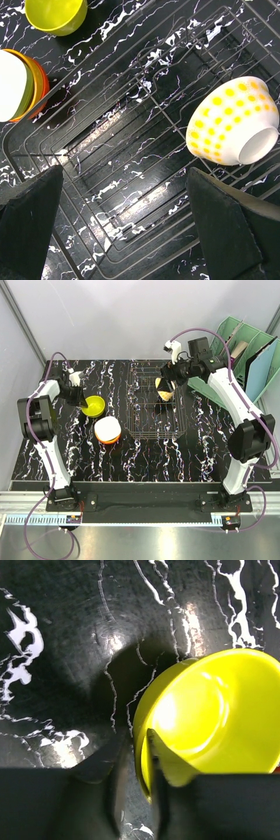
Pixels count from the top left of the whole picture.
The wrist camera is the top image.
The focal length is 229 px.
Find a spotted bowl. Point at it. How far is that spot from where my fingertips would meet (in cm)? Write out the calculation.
Where the fingertips would meet: at (122, 172), depth ~ 14.9 cm
Spotted bowl: at (231, 120), depth ~ 24.5 cm
Forward = object depth - fingertip depth = 24.5 - 14.9 = 9.6 cm
Right of the fingertips ~ 11.6 cm
Down from the fingertips ~ -4.3 cm
Total distance = sqrt(forward**2 + right**2 + down**2) = sqrt(9.6**2 + 11.6**2 + (-4.3)**2) = 15.7 cm
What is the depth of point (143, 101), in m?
0.386
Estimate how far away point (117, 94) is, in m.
0.400
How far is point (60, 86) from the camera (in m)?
0.298
